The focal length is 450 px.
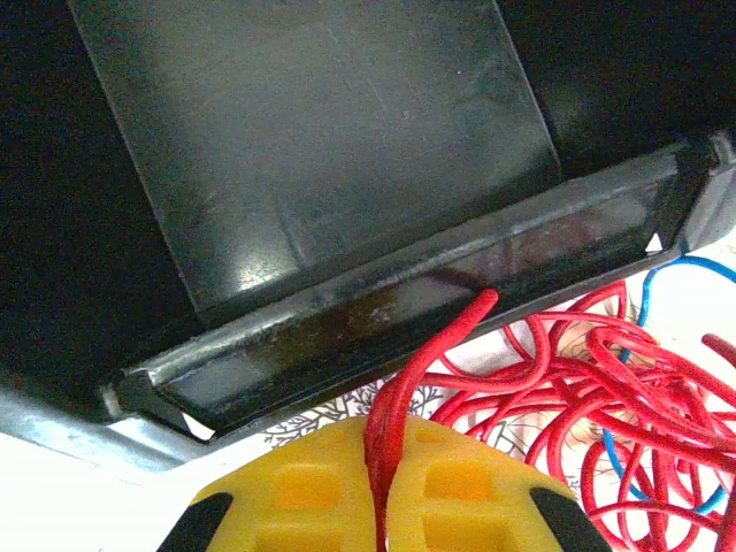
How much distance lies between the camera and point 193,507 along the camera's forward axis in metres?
0.061

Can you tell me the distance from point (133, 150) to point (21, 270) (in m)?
0.056

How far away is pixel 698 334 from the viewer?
4.57 inches

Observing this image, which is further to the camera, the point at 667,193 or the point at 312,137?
the point at 312,137

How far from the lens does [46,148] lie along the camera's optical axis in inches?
3.10

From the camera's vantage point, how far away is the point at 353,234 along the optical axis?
110 millimetres

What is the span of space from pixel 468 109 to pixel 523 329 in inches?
2.22

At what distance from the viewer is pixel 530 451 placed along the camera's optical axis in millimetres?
108

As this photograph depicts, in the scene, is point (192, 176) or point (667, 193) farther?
point (192, 176)

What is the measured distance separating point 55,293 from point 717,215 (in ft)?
0.349

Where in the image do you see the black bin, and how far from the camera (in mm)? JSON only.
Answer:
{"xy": [345, 173], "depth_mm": 110}

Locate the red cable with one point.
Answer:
(575,391)

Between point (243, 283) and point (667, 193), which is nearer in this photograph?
point (667, 193)

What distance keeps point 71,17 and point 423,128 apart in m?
0.089

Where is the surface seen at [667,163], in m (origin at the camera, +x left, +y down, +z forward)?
(-0.046, -0.018, 0.069)

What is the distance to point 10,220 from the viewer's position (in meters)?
0.064

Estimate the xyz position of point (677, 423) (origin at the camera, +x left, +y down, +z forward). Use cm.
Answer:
(-6.4, 3.1, 9.3)

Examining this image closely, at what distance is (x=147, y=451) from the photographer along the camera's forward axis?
7.1 centimetres

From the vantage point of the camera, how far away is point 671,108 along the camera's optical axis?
7.5cm
